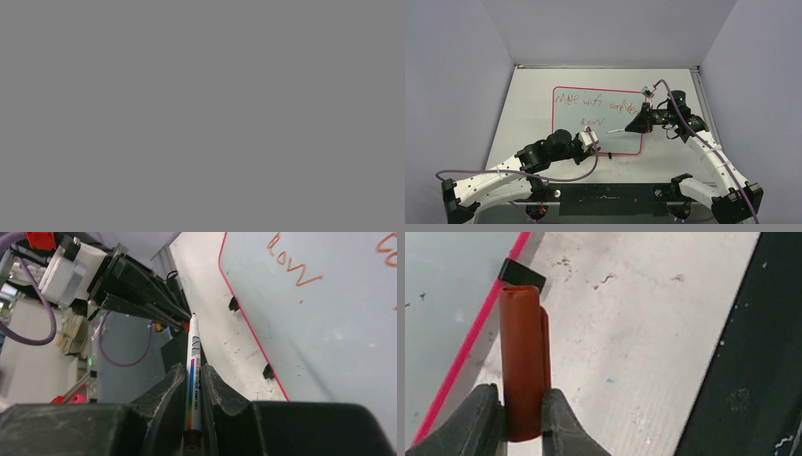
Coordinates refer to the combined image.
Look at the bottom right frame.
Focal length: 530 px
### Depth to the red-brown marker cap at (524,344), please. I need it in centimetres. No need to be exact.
14 centimetres

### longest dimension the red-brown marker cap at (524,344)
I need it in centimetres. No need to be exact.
4 centimetres

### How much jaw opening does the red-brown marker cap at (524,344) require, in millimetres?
12 millimetres

